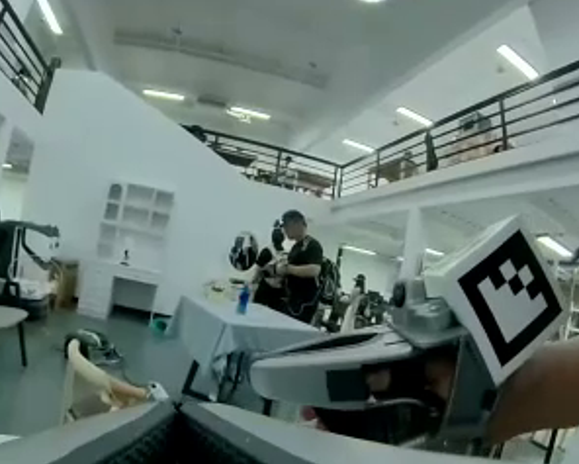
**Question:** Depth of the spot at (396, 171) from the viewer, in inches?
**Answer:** about 248.3in

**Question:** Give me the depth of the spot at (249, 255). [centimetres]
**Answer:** about 474.5cm

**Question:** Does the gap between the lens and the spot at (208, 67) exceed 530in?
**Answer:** no

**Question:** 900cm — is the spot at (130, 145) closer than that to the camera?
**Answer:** yes

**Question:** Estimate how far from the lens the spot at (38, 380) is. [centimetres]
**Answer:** about 139.6cm

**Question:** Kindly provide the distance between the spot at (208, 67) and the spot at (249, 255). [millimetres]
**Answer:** about 5585mm

